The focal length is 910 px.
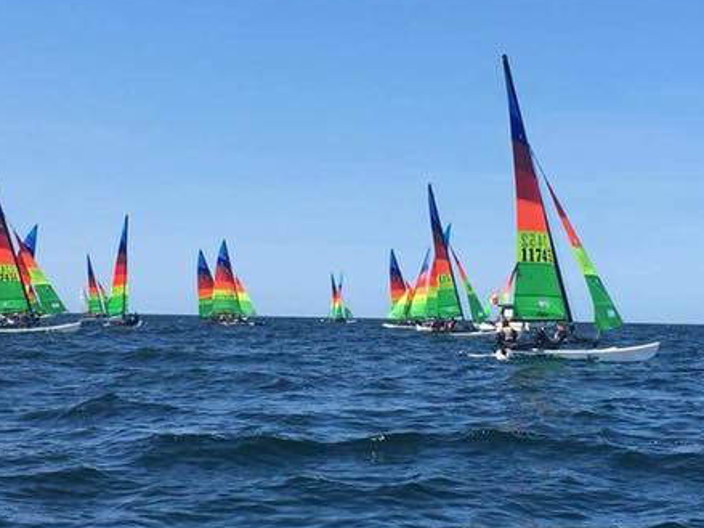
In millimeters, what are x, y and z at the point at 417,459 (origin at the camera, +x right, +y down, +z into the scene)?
(1233, 3645, 16996)

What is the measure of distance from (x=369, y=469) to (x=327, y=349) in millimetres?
45493

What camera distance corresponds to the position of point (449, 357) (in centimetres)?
4938

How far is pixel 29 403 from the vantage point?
24546mm

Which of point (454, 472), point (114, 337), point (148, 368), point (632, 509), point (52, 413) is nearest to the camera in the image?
point (632, 509)

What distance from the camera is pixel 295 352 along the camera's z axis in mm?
55749

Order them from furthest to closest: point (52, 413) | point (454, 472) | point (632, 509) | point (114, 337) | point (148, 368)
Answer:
point (114, 337), point (148, 368), point (52, 413), point (454, 472), point (632, 509)

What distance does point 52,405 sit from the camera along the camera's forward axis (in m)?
24.1

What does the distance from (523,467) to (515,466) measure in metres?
0.20

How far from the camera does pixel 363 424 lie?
21.5 metres

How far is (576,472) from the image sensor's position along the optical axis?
52.3 ft

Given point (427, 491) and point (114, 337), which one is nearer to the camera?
point (427, 491)

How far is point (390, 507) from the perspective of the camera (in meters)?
13.3

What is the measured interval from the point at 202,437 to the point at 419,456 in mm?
4396

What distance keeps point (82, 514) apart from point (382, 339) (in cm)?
6702

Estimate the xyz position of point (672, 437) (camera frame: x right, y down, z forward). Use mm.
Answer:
(7075, 3821, 19926)

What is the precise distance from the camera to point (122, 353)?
155 feet

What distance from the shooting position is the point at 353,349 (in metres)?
61.6

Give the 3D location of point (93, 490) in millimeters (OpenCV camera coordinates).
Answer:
(-3900, 3423, 13981)

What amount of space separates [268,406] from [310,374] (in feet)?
39.2

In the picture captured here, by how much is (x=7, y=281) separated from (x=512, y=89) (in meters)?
40.7

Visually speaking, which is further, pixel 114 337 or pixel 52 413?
pixel 114 337

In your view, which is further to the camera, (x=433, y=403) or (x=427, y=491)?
(x=433, y=403)
